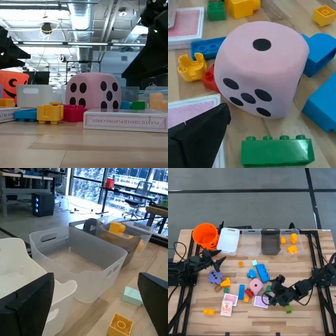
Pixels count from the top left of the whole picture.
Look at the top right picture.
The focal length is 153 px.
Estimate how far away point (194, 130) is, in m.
0.07
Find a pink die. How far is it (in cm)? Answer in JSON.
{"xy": [259, 74], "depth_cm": 12.4}
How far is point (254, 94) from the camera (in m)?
0.14
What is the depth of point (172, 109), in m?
0.17
